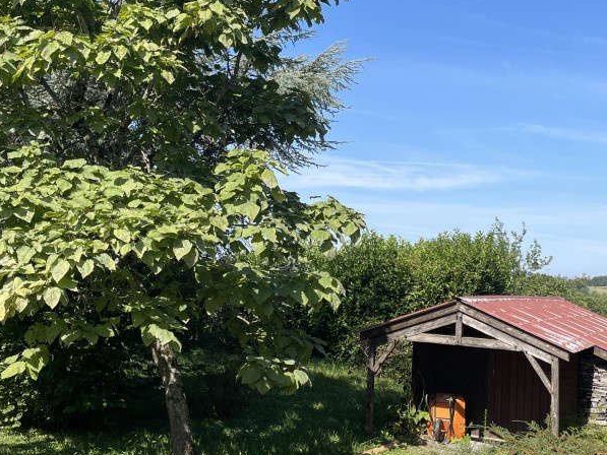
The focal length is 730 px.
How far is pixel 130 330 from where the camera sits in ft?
47.1

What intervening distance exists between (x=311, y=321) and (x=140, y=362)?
8415 mm

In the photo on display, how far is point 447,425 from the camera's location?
15728 mm

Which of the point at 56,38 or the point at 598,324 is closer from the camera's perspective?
the point at 56,38

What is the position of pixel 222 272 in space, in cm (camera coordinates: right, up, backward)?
(-107, -59, -973)

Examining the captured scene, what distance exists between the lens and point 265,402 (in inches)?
702

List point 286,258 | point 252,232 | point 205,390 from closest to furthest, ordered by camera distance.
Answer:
point 252,232
point 286,258
point 205,390

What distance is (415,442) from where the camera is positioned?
50.5 ft

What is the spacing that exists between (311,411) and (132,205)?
987cm

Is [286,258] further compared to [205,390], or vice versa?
[205,390]

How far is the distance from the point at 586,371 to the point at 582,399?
0.60 m

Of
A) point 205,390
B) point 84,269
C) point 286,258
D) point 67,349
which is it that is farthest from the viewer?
point 205,390

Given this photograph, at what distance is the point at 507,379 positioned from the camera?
54.0ft

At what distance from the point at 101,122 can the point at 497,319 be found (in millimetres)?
8193

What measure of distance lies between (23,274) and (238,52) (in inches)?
201

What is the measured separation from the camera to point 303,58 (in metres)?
19.3

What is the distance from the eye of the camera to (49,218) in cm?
847

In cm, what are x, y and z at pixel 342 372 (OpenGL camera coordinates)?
(116, -435, -2234)

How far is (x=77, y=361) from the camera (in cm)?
1358

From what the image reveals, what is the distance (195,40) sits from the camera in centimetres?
1165

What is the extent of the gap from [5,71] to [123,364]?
7.41 m

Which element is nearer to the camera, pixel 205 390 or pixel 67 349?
pixel 67 349

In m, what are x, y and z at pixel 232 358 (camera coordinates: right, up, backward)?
(-1.07, -1.96, -11.18)
